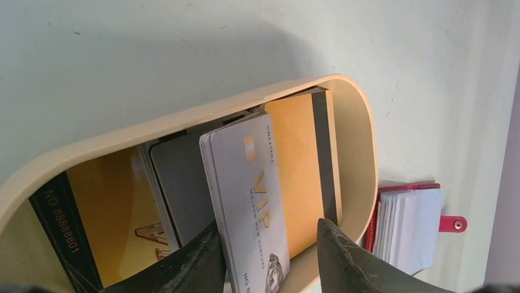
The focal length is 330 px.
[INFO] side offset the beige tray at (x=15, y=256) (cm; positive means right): -9
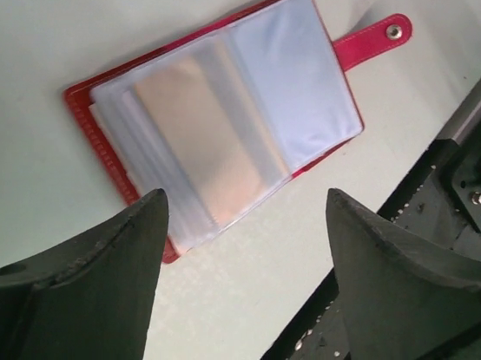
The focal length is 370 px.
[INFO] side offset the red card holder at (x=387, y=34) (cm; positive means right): 9
